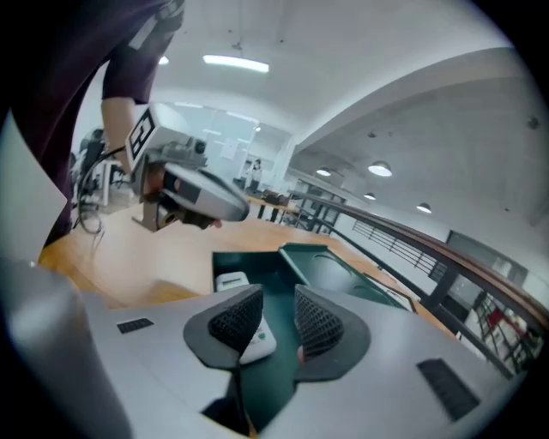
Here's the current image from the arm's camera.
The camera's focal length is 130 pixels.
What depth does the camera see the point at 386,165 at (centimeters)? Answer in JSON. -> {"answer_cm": 251.6}
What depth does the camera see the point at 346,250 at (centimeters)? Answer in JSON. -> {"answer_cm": 67.3}
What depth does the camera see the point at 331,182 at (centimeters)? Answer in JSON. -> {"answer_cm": 681.3}
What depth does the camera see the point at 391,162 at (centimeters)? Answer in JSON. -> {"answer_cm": 391.6}
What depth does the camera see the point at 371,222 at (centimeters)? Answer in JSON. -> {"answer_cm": 83.2}
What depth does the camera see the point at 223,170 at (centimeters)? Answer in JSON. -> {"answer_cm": 371.2}
